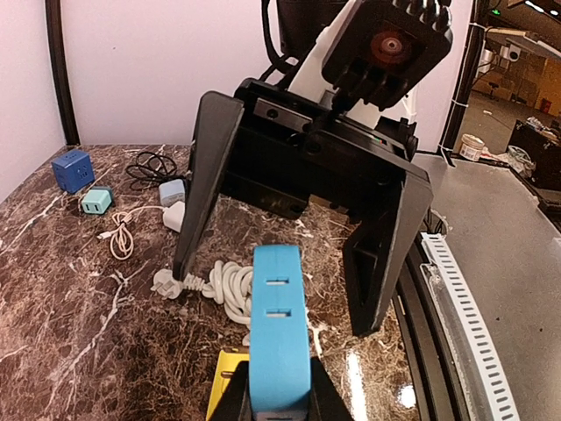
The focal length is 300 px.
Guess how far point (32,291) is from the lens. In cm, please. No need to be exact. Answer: ~30 cm.
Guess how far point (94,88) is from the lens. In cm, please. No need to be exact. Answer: ~64 cm.
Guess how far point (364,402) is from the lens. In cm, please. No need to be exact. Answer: ~24 cm.
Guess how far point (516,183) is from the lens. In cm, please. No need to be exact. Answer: ~63 cm.
